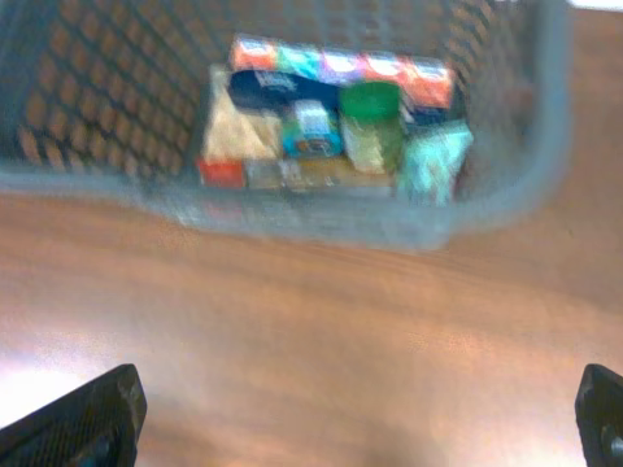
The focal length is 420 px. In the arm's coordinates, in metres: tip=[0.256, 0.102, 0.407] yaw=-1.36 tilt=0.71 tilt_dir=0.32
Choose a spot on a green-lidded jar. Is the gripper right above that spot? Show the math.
Green-lidded jar: at (370, 99)
Spot straight below the gripper: (398, 358)
Offset right in the picture ~ -0.022 m
Offset up in the picture ~ 0.262 m
Picture right, in the arm's axes = (cos(yaw), sin(yaw)) = (cos(-1.36), sin(-1.36)) = (0.209, -0.978)
Picture up, in the arm's axes = (-sin(yaw), cos(yaw)) = (0.978, 0.209)
Move = offset right * picture right + offset up * picture up = -0.022 * (0.209, -0.978) + 0.262 * (0.978, 0.209) = (0.252, 0.076) m
Target = tip + move = (0.256, 0.102) + (0.252, 0.076) = (0.508, 0.178) m
Length of the move = sqrt(0.252**2 + 0.076**2) = 0.263 m
Lined up (within 0.02 m)? 0.263 >= 0.02, so no
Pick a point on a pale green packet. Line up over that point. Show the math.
Pale green packet: at (436, 148)
Spot straight below the gripper: (398, 358)
Offset right in the picture ~ 0.049 m
Offset up in the picture ~ 0.228 m
Picture right, in the arm's axes = (cos(yaw), sin(yaw)) = (cos(-1.36), sin(-1.36)) = (0.209, -0.978)
Picture up, in the arm's axes = (-sin(yaw), cos(yaw)) = (0.978, 0.209)
Move = offset right * picture right + offset up * picture up = 0.049 * (0.209, -0.978) + 0.228 * (0.978, 0.209) = (0.233, 0.000) m
Target = tip + move = (0.256, 0.102) + (0.233, 0.000) = (0.489, 0.102) m
Length of the move = sqrt(0.233**2 + 0.000**2) = 0.233 m
Lined up before moving (within 0.02 m)? 0.233 >= 0.02, so no
